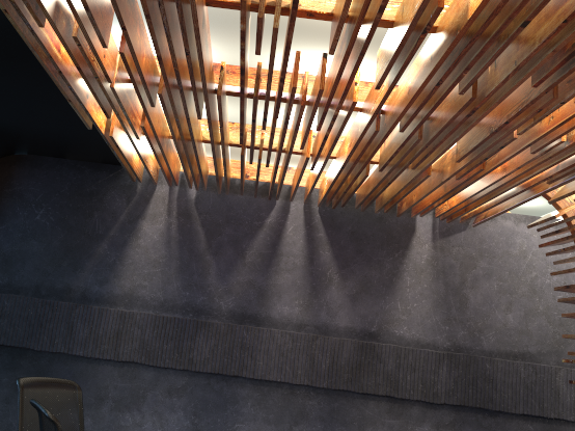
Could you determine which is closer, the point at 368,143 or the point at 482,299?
the point at 368,143

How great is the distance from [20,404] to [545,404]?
196 inches

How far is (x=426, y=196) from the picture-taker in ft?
25.1

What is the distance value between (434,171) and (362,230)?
1851mm

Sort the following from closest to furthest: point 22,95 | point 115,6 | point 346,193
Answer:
point 115,6 → point 22,95 → point 346,193

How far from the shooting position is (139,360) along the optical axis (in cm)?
874

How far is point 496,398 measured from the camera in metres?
8.87

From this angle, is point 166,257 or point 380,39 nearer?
point 380,39

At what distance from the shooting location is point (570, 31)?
357cm

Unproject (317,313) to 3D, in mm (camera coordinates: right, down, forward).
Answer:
(271, 885, 8897)

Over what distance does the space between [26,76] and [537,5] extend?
3534 mm

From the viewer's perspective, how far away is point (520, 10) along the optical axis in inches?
132

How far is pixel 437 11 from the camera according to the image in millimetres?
3453

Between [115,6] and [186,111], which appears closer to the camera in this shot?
[115,6]

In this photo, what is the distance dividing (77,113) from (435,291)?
4.25 metres

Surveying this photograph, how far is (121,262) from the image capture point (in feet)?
29.1

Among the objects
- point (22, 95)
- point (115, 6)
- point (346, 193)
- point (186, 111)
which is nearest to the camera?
point (115, 6)

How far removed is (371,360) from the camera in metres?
8.85

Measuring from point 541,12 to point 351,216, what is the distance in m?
5.38

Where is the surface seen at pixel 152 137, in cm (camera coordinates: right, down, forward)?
(-101, -57, 681)

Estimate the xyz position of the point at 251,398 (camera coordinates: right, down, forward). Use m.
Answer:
(-0.33, 1.62, 8.78)

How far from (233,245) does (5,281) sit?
7.10 ft

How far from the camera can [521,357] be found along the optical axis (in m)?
8.95
